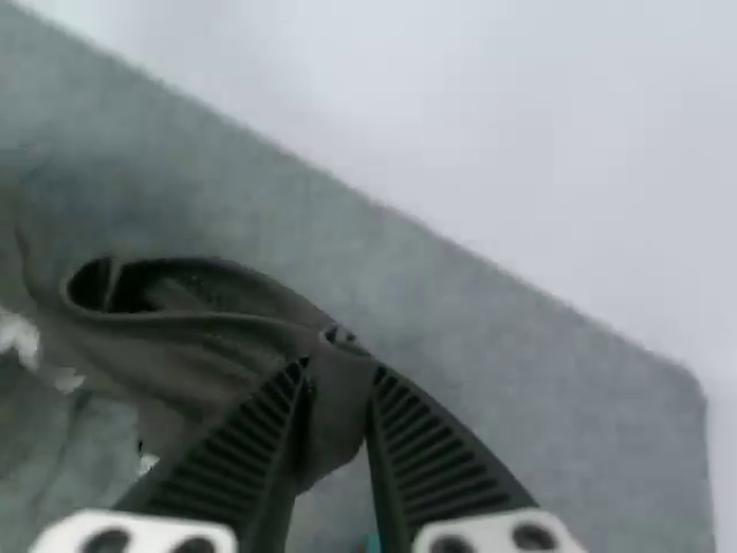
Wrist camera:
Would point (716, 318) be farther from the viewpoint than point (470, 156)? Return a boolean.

true

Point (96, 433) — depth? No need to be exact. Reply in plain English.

Close to 13 inches.

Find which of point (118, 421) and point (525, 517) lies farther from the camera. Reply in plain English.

Point (118, 421).

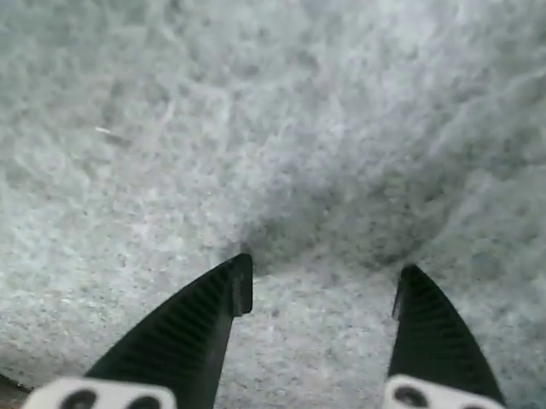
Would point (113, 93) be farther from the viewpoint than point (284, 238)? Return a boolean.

false

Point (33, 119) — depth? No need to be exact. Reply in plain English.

Close to 3 inches.

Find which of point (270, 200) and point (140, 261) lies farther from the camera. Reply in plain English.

Point (140, 261).

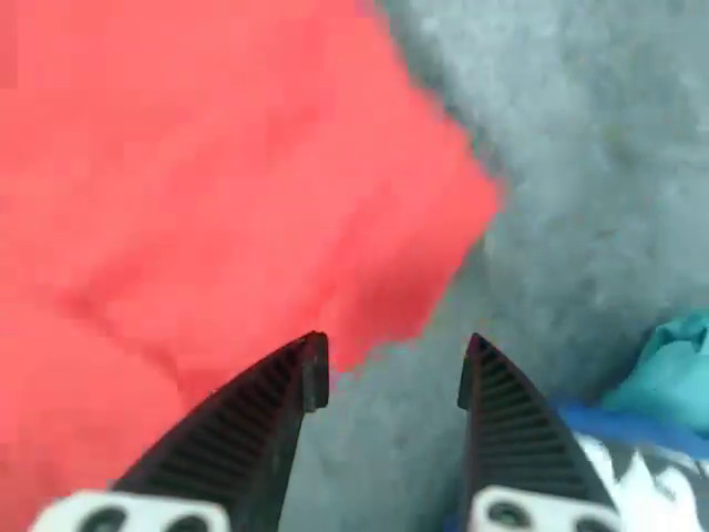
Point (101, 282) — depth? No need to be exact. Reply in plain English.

Close to 7 inches.

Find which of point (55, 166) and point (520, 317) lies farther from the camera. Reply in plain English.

Point (520, 317).

